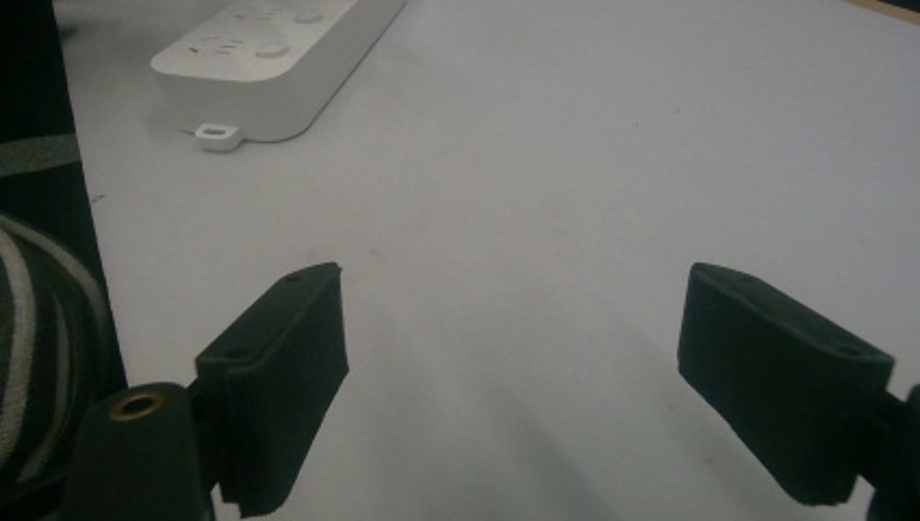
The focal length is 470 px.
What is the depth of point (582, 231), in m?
0.19
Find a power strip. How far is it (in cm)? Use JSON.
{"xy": [257, 70], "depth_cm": 21.0}
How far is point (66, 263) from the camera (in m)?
0.17
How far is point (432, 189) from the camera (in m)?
0.20
